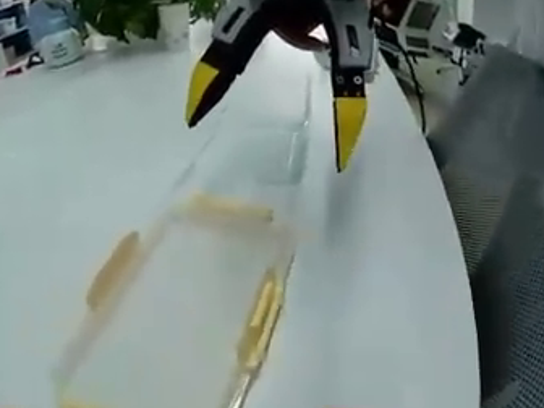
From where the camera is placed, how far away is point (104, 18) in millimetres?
698

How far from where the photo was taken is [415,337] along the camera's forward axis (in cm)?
20.0

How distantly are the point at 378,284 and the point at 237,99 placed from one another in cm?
33.8

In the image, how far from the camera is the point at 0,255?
226 millimetres

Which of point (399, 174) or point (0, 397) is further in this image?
point (399, 174)

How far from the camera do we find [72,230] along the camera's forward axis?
254 mm

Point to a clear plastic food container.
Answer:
(174, 334)

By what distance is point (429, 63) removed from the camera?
11.910 ft

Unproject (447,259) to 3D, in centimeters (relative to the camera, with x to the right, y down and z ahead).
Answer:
(14.9, 3.9, 25.8)

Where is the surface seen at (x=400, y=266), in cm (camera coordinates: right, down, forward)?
(10.0, 4.3, 24.8)

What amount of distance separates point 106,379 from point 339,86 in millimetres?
234

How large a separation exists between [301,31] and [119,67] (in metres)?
0.54

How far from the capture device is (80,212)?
273 millimetres

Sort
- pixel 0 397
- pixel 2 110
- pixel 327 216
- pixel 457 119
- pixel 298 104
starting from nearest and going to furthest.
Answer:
1. pixel 0 397
2. pixel 327 216
3. pixel 457 119
4. pixel 298 104
5. pixel 2 110

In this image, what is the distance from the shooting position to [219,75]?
9.31 inches

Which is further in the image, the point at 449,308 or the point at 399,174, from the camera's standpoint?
the point at 399,174

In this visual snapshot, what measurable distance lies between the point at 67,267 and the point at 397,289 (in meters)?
0.25

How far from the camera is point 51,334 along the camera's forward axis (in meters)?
0.18
